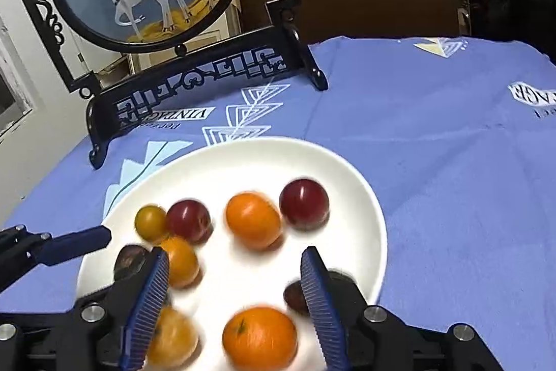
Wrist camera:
If the camera's view of one object were obstructed by the other after lining them up, which would be doing the obstructing, the dark fruit at (303, 201) or the orange at (260, 336)? The orange
If this were one lens of a stereo pair, which would show the larger disparity between left and right images: the orange at (260, 336) or the dark fruit at (303, 201)? The orange
If you rotated this photo by 180 degrees, would the orange at (260, 336) be the lower of the two, compared with the dark fruit at (303, 201)? No
